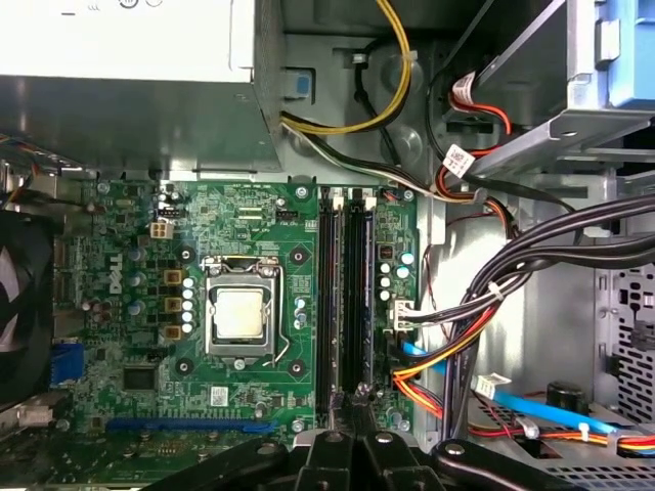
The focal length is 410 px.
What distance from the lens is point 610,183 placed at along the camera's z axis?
0.241 metres

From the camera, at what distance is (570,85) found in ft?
0.442

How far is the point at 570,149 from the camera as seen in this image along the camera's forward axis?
0.174 metres

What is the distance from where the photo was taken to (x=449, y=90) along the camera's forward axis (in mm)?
238

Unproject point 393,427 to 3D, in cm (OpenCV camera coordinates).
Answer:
(4.5, 11.9, 27.2)

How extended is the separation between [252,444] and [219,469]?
0.041 ft

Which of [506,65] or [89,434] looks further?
[89,434]

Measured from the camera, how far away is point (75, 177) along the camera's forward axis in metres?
0.267

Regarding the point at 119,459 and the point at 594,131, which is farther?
the point at 119,459

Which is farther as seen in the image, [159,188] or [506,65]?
[159,188]

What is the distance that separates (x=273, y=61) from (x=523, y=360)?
0.266 metres

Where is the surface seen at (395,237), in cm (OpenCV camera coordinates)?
(4.7, -0.9, 27.7)

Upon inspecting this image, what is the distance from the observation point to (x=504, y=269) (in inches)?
8.90

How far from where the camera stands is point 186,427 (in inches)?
10.32

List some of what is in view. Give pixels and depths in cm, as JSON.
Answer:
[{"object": "motherboard", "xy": [134, 235], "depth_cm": 27.0}]

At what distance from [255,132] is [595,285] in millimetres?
274

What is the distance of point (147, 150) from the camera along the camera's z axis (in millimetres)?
229

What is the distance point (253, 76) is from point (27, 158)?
0.532 ft
